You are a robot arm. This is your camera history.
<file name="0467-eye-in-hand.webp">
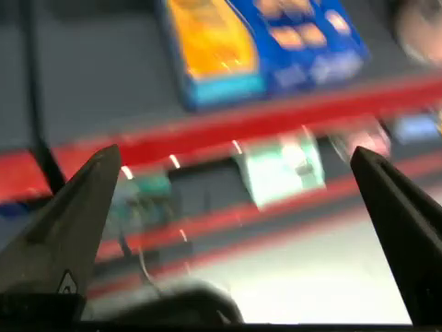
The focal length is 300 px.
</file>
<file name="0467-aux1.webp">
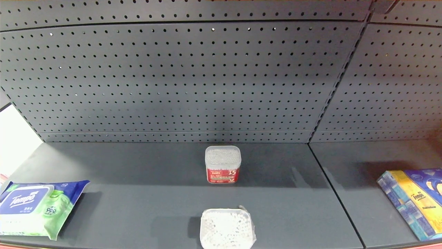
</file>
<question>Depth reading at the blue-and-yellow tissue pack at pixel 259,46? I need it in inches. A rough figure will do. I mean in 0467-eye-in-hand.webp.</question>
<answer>10 inches</answer>
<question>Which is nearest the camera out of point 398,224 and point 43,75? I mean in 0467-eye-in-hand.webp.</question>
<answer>point 398,224</answer>
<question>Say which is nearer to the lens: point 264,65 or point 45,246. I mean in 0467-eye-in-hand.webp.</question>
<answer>point 45,246</answer>
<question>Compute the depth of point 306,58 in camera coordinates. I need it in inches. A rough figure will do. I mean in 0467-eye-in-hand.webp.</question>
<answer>10 inches</answer>
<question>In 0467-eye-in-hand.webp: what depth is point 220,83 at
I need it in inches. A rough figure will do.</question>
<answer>9 inches</answer>
